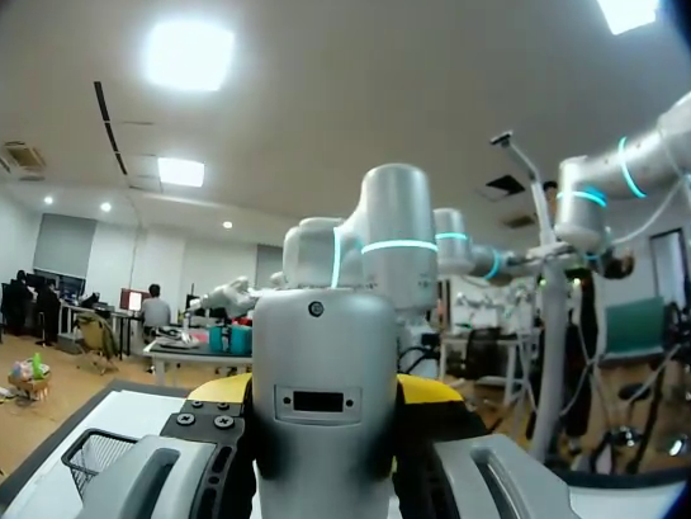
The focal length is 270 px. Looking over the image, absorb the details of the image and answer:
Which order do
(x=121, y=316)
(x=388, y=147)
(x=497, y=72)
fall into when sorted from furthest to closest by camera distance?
(x=121, y=316)
(x=388, y=147)
(x=497, y=72)

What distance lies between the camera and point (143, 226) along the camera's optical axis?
3945 millimetres

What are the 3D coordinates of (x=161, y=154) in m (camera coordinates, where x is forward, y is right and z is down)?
(2.318, -2.032, -1.193)

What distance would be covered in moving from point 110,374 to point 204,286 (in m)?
2.426

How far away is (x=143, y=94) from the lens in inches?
56.58

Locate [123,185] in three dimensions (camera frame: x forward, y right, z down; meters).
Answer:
(2.782, -3.169, -1.083)

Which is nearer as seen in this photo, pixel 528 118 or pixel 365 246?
pixel 365 246

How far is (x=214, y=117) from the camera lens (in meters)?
1.953

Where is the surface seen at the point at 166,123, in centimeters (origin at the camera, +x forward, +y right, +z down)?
(188.2, -166.3, -129.9)

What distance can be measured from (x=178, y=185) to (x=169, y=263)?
1.697 meters

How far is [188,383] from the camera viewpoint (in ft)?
8.098

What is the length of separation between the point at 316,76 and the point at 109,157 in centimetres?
265.2

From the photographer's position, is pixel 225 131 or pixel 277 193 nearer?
pixel 225 131

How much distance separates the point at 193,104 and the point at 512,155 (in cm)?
231.4

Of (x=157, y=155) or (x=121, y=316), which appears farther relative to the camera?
(x=121, y=316)

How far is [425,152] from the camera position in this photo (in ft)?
8.289

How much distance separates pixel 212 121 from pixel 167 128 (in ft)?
1.643

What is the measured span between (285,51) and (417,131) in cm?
136.4

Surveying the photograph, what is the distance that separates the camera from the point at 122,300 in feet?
10.843

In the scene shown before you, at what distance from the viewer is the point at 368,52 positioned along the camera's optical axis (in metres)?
1.413

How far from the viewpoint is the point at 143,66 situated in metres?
1.166

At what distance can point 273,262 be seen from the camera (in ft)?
16.456

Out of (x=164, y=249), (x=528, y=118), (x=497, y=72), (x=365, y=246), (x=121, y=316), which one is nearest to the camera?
(x=365, y=246)
